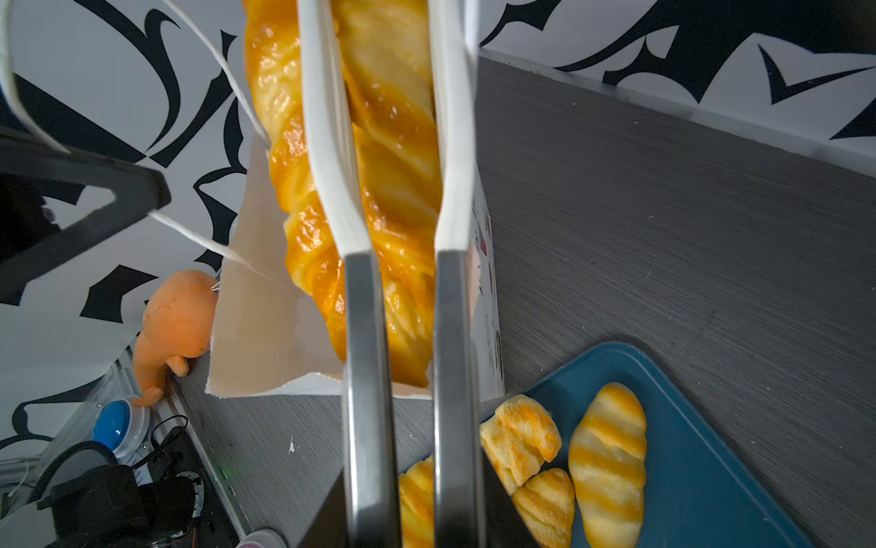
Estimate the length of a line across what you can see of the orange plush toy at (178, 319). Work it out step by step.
Physical size ≈ 21.0 cm
Endpoints: (157, 401), (192, 270)
Size in pixels = √((192 - 157)² + (401 - 270)²) = 136 px
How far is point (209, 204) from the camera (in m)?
0.554
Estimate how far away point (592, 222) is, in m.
0.364
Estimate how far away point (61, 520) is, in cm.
30.0
